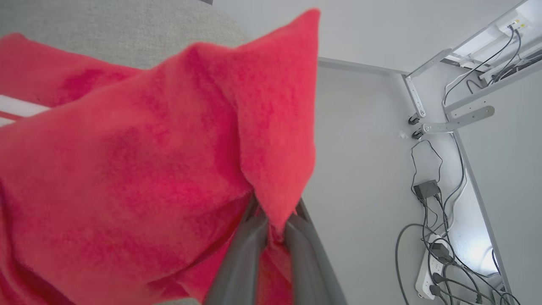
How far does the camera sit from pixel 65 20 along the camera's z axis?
0.686 ft

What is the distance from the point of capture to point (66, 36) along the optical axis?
0.205 metres

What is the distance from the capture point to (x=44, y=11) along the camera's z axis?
20.5cm

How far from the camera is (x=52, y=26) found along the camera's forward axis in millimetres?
204
